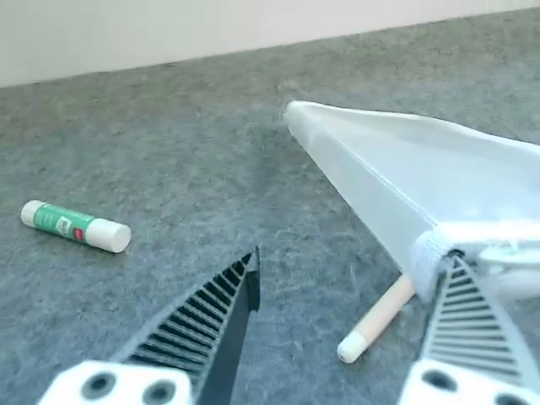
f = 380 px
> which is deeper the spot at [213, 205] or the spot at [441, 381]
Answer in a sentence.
The spot at [213, 205], it's more distant.
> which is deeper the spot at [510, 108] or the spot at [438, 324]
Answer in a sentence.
The spot at [510, 108], it's more distant.
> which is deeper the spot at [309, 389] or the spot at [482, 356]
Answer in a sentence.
The spot at [309, 389], it's more distant.
